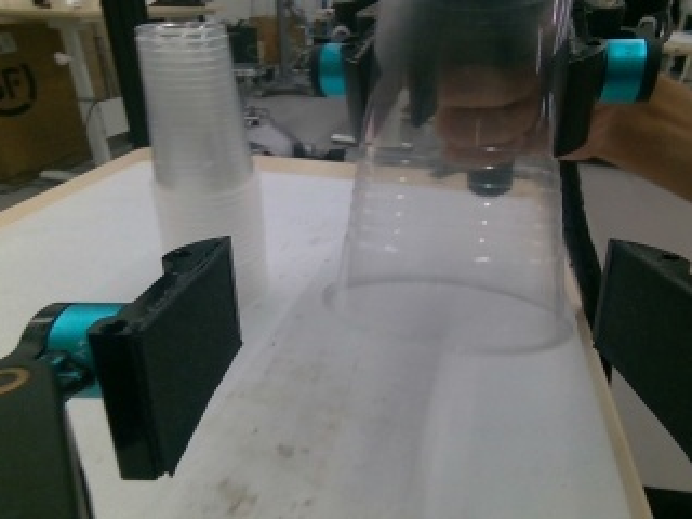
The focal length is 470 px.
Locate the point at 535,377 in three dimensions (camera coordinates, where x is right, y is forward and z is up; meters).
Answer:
(0.117, 0.283, -0.073)

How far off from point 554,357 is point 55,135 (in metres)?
2.614

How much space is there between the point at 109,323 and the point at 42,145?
2670 mm

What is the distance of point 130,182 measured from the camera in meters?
0.572

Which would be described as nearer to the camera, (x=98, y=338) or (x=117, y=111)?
(x=98, y=338)

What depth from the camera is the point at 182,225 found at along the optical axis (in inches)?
12.00

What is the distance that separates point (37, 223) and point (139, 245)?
122mm

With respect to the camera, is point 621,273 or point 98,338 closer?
point 98,338

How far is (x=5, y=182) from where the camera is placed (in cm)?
222.6

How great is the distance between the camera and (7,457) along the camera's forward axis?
0.164ft

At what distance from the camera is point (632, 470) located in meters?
0.224

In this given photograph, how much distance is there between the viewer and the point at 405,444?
24.0 cm

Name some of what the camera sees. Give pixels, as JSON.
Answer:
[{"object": "cup", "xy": [457, 204]}]

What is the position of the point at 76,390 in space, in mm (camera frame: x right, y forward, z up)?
(-40, 72, -20)

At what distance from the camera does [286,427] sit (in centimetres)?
25.1

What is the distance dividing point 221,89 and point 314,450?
8.18 inches

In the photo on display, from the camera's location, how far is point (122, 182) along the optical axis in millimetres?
572

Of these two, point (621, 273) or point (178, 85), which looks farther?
point (178, 85)
